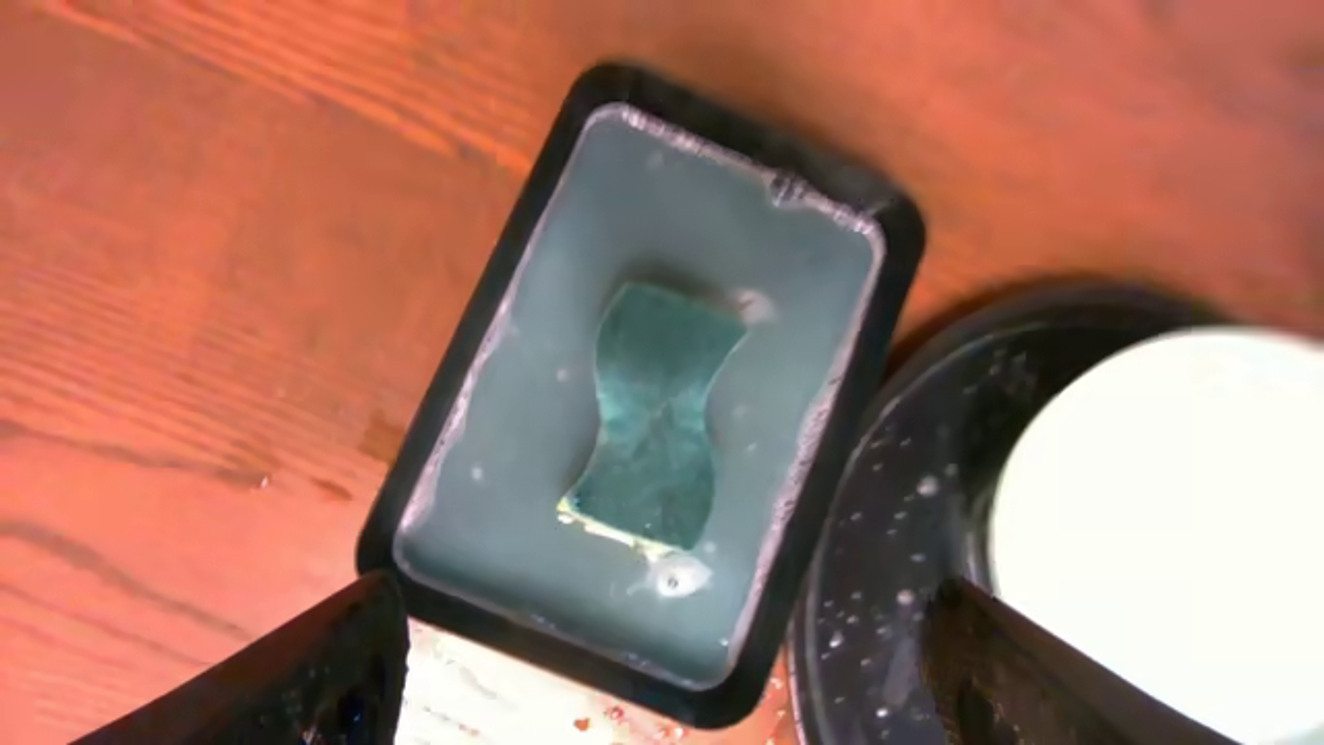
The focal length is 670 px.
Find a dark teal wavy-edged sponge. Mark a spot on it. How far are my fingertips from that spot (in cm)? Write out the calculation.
Where the fingertips would meet: pixel (660, 611), depth ≈ 9.5 cm
Dark teal wavy-edged sponge: pixel (660, 414), depth ≈ 31.6 cm
Ahead = object depth - fingertip depth = 31.6 - 9.5 = 22.1 cm
Right of the fingertips ≈ -0.2 cm
Down from the fingertips ≈ -1.5 cm
Distance = √(ahead² + right² + down²) = √(22.1² + (-0.2)² + (-1.5)²) = 22.2 cm
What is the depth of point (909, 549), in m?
0.348
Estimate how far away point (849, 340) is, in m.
0.356
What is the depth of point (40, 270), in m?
0.317
